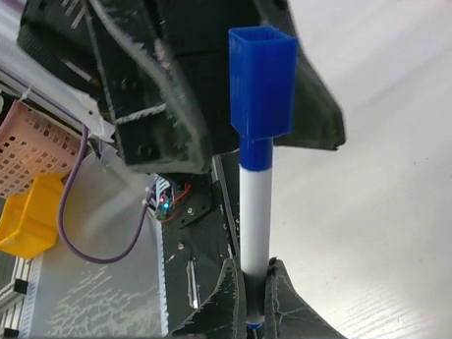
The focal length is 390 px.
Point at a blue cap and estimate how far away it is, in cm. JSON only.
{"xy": [261, 53], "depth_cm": 8.2}
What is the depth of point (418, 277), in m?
0.340
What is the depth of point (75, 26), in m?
0.225
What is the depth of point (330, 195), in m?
0.436
